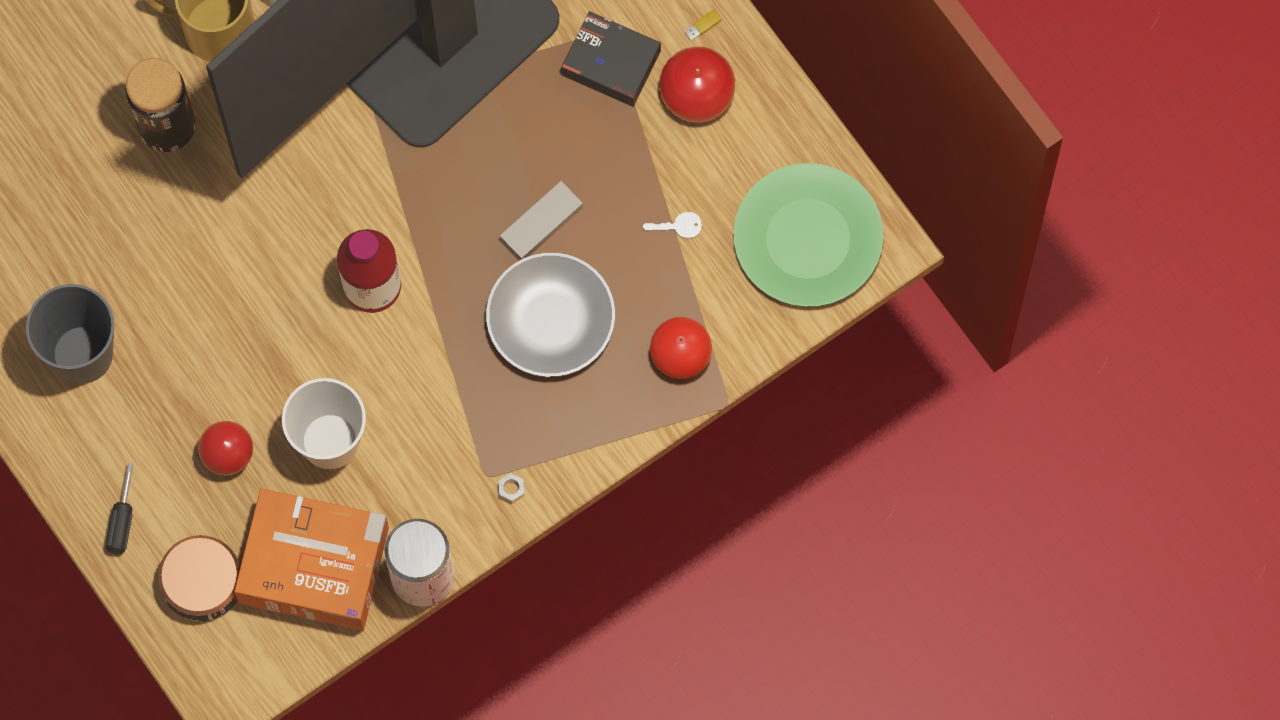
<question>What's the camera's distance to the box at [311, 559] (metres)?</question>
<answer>4.97</answer>
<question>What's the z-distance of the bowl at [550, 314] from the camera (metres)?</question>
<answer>5.09</answer>
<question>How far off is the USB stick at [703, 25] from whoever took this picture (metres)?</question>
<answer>5.17</answer>
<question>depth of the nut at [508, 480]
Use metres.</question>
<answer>5.04</answer>
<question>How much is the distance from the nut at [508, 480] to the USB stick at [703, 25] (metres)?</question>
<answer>0.54</answer>
